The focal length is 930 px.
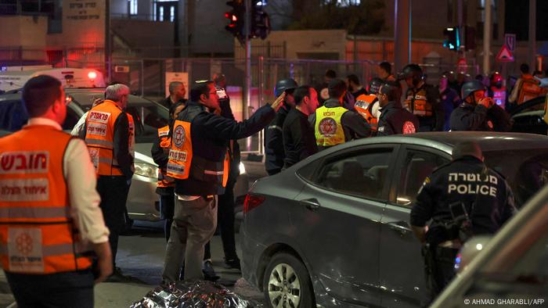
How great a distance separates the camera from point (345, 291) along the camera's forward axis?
627 centimetres

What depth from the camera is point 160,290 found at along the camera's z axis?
261 inches

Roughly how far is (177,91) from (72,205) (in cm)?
642

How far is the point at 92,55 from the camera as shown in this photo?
104 feet

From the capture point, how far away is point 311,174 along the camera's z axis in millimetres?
6973

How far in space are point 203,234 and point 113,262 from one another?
64.4 inches

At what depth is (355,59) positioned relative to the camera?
3459 centimetres

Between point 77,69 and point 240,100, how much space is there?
628cm

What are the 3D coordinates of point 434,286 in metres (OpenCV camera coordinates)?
(0.93, 0.77, 5.36)

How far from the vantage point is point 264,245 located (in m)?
7.12

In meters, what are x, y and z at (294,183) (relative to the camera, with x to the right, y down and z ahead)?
(0.16, 0.22, 7.05)

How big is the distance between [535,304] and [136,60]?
77.4ft

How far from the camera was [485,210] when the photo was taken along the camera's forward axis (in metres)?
5.20

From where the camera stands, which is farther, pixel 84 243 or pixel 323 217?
pixel 323 217

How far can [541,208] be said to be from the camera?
2369mm

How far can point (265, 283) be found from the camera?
7.13 metres

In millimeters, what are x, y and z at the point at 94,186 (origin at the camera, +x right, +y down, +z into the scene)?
(-836, 151, 4320)

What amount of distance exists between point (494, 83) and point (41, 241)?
18.4 meters

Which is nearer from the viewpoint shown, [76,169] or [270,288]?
[76,169]

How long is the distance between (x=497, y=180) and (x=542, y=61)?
34.7 m

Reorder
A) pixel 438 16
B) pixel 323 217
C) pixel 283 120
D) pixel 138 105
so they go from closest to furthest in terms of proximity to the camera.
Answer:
pixel 323 217 → pixel 283 120 → pixel 138 105 → pixel 438 16

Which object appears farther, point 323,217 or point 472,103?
point 472,103

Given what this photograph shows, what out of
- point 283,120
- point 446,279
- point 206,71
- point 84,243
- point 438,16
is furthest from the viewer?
point 438,16
